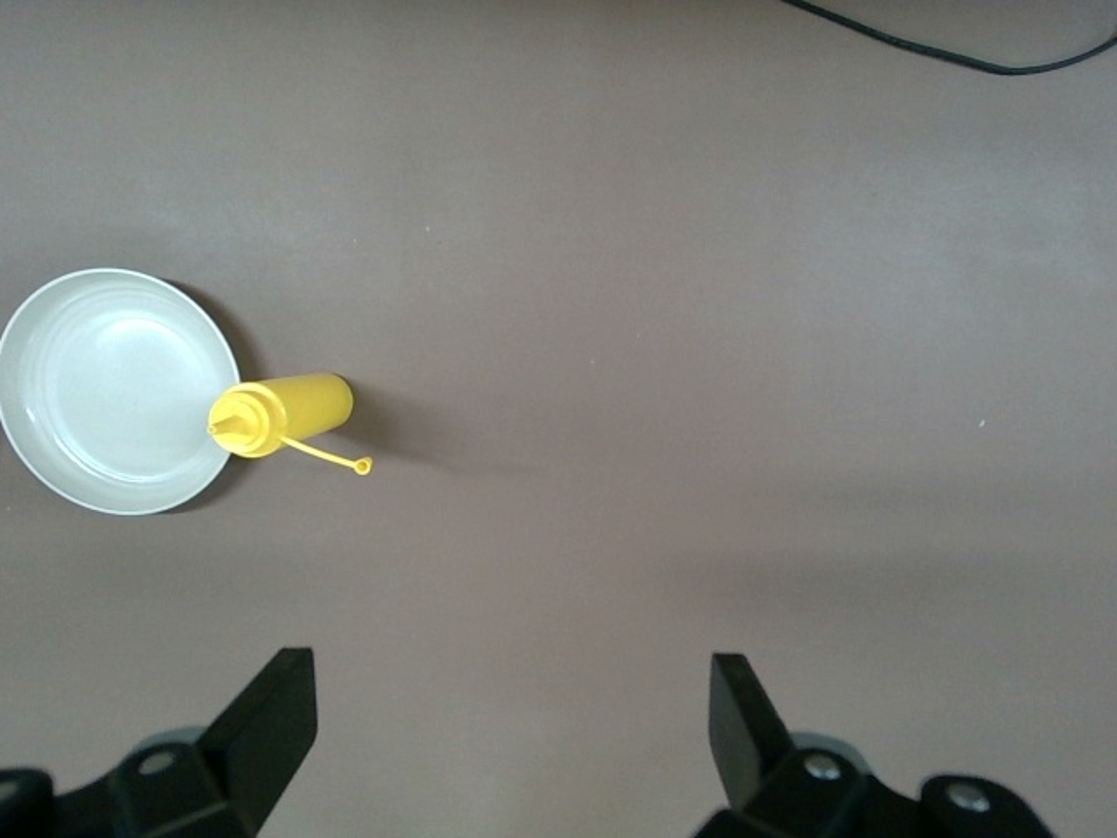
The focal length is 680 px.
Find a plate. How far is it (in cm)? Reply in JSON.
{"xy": [114, 362], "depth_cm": 55.0}
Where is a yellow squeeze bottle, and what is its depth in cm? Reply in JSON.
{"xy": [257, 418], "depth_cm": 41.1}
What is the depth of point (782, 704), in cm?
59.0
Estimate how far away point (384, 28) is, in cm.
51.8
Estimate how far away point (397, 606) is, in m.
0.58
